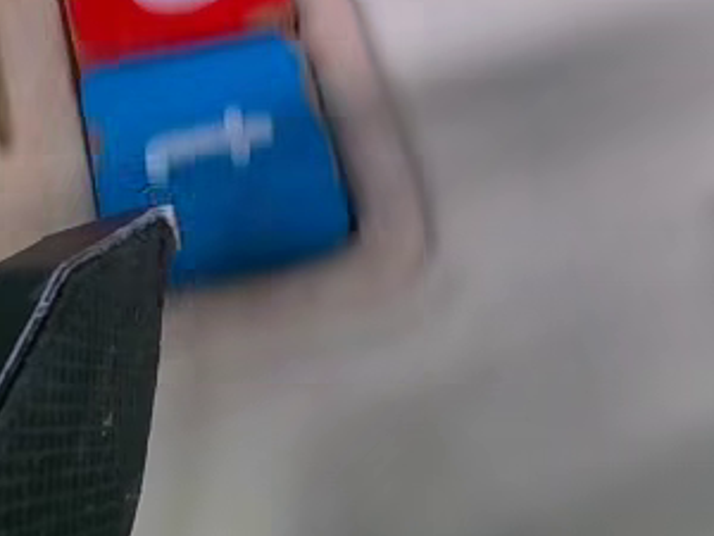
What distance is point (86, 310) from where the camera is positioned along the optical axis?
0.078 meters

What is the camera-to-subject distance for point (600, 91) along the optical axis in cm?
13.8

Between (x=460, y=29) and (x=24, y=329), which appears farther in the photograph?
(x=460, y=29)

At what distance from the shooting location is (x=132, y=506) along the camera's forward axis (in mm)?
88

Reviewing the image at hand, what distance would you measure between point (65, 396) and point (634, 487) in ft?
0.241

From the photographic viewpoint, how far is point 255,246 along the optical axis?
0.124 metres

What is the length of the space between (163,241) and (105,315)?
1.8cm

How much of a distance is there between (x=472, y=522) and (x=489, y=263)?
0.034 m

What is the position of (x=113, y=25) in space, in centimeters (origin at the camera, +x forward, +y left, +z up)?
(13.1, 3.4, 3.4)

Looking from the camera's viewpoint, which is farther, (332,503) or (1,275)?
(332,503)

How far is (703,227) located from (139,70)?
0.268 ft

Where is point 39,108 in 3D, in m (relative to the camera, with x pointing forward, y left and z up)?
(0.130, 0.044, 0.022)

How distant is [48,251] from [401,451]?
53mm

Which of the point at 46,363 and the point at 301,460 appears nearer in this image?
the point at 46,363

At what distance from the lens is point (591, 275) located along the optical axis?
0.127 m

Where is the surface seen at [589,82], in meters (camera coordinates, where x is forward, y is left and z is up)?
(0.139, -0.035, 0.028)

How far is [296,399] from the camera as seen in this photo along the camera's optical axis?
0.119m

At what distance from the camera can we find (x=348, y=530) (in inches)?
4.49

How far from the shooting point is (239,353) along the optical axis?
12.0 centimetres

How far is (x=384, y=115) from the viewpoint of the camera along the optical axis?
0.134 meters
